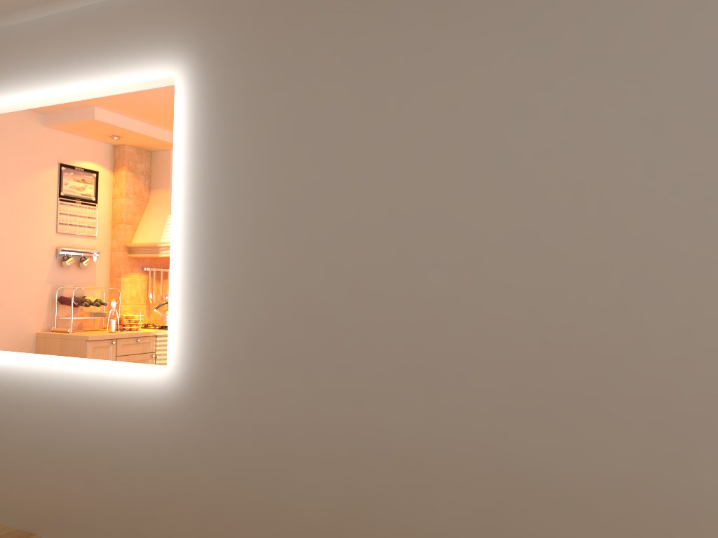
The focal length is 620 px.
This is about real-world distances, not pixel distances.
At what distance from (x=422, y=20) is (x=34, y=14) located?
2.20 meters

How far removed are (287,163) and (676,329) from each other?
1579 mm

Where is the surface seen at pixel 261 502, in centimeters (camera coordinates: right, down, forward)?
(-41, 97, 259)

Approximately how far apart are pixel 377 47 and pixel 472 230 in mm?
828

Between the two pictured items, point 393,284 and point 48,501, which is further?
point 48,501

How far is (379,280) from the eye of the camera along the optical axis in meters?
2.39

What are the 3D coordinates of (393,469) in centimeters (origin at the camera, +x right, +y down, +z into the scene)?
(13, 76, 234)

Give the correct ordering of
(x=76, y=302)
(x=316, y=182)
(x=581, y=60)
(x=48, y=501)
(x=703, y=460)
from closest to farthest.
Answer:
(x=703, y=460), (x=581, y=60), (x=316, y=182), (x=48, y=501), (x=76, y=302)

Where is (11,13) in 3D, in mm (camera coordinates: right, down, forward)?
(-1831, -1347, 3277)

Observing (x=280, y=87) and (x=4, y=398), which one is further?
(x=4, y=398)

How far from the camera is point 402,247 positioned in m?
2.36

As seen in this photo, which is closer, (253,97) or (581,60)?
(581,60)

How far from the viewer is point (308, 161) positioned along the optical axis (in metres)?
2.55

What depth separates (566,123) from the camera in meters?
2.11

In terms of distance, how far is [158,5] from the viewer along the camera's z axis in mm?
2948

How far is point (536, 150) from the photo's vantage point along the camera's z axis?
2.15 m

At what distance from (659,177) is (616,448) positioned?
0.88 metres

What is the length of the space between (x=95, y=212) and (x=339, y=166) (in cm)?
396

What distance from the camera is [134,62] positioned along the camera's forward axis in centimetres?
300

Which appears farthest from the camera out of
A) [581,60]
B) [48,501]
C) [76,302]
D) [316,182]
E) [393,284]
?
[76,302]

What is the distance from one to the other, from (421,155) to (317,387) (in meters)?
1.00

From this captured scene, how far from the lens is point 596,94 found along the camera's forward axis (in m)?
2.08

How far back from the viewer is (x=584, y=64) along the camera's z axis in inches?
82.5
